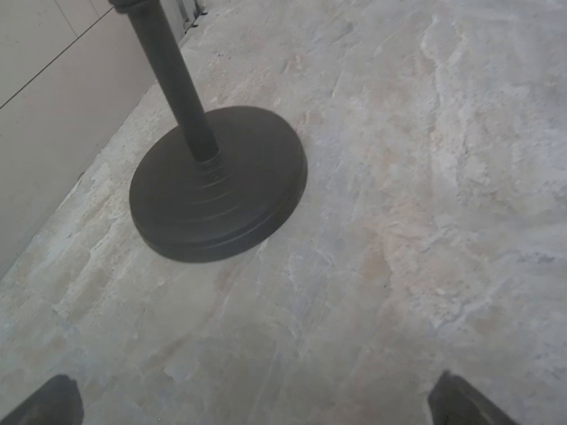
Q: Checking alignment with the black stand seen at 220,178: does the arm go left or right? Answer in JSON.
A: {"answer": "left"}
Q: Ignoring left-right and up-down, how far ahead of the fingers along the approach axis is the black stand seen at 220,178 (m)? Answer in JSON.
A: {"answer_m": 0.130}
